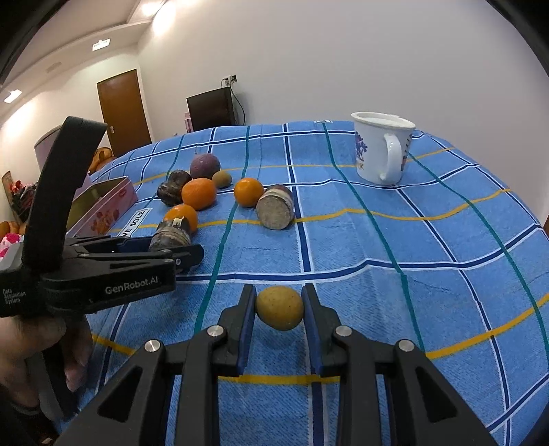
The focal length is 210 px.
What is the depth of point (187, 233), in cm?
19.0
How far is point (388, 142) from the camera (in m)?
0.219
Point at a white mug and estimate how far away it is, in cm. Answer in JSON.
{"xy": [382, 137], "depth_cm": 23.0}
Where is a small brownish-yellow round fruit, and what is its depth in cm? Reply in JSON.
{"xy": [279, 305], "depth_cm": 10.4}
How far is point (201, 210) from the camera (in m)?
0.259
